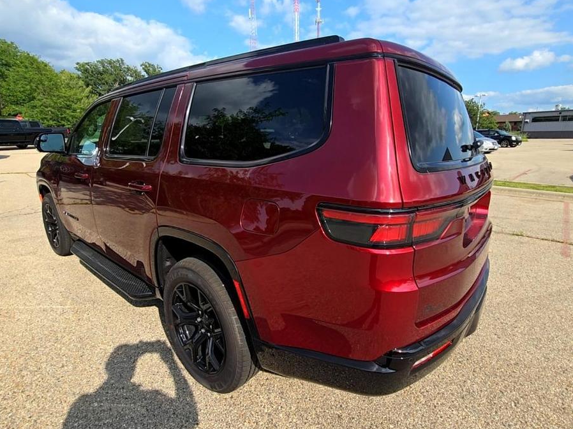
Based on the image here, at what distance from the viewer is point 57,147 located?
11.9ft

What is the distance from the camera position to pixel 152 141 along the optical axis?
2413 millimetres

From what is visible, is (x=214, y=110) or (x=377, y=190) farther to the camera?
(x=214, y=110)

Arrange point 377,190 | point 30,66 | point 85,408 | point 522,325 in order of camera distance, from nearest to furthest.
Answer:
1. point 377,190
2. point 85,408
3. point 522,325
4. point 30,66

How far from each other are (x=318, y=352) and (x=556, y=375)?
1810 mm

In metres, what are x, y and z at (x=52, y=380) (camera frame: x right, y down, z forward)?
(-1.51, 1.07, 2.21)

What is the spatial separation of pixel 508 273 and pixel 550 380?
1884mm

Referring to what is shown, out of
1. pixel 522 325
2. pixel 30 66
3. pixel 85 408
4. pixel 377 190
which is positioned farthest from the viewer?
pixel 30 66

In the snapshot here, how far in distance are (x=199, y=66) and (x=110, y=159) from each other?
1.11 metres

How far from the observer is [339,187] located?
1.41 metres

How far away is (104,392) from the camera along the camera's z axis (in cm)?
212

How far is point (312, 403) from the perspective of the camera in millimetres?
2061

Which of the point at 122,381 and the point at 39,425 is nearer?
the point at 39,425

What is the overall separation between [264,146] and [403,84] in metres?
0.70

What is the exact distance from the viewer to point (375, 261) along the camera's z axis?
54.2 inches

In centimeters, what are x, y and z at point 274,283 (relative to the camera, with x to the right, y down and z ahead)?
(-6, 33, 166)

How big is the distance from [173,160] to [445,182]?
156 centimetres

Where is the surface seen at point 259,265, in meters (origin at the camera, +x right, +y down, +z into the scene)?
(-0.13, 0.25, 1.69)

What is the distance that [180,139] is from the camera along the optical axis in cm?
218

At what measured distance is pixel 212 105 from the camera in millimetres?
2057

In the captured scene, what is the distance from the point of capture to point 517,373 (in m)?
2.31

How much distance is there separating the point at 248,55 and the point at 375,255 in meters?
1.38

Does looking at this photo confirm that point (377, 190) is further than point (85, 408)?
No
